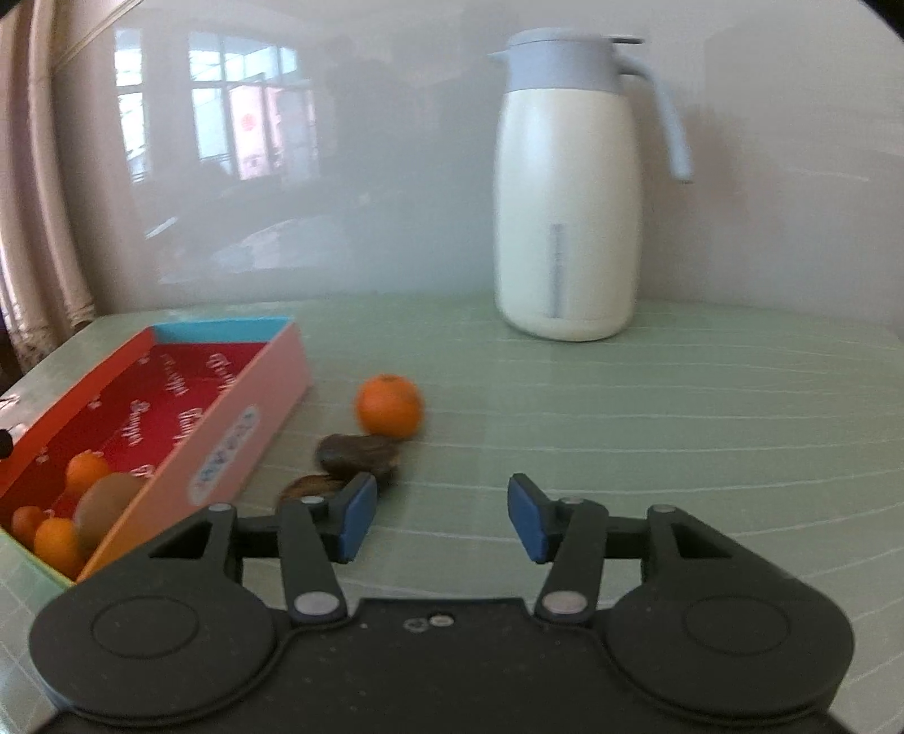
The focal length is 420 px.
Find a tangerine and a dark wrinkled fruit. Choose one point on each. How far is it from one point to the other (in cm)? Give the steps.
Tangerine: pixel (387, 403), depth ≈ 24.2 cm
Dark wrinkled fruit: pixel (343, 457), depth ≈ 20.4 cm
Gap across the image ≈ 3.0 cm
Depth gap = 24.2 - 20.4 = 3.8 cm
Straight-line distance = √(gap across the image² + depth gap²) = √(3.0² + 3.8²) = 4.8 cm
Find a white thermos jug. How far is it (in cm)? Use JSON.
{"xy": [566, 151], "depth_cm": 27.2}
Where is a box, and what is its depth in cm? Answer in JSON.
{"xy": [183, 409], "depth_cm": 29.9}
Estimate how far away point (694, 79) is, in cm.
29.2
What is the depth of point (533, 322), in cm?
34.9
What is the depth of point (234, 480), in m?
0.22
